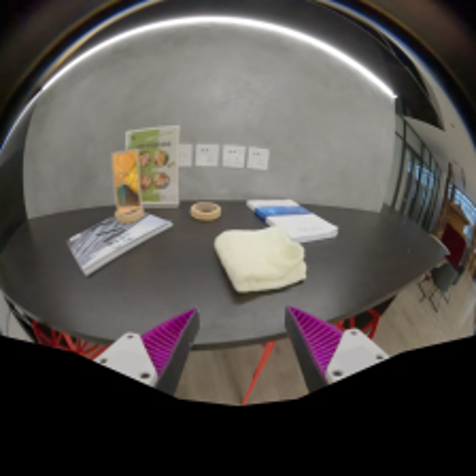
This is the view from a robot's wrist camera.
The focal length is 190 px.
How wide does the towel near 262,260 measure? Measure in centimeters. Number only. 17.0
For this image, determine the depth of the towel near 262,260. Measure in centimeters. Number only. 37.5
